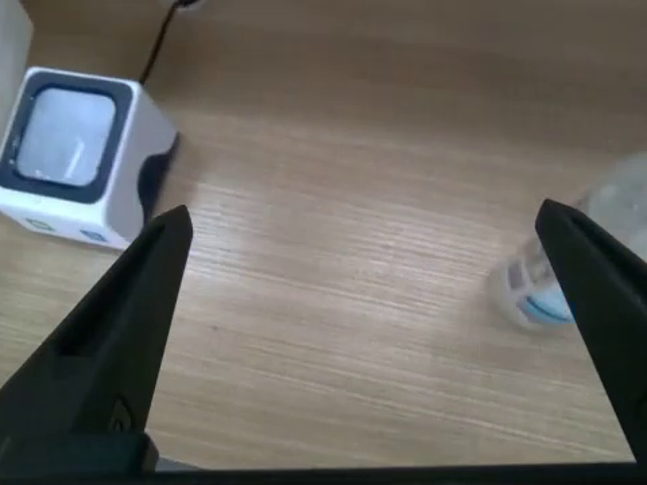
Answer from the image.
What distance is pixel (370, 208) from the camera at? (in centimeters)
35.7 cm
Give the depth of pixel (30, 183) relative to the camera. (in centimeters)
32.0 cm
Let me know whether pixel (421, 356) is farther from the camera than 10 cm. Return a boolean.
True
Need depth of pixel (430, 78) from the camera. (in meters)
0.387 m
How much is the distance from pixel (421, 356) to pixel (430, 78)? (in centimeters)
23.8 cm
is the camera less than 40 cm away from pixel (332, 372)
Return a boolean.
True
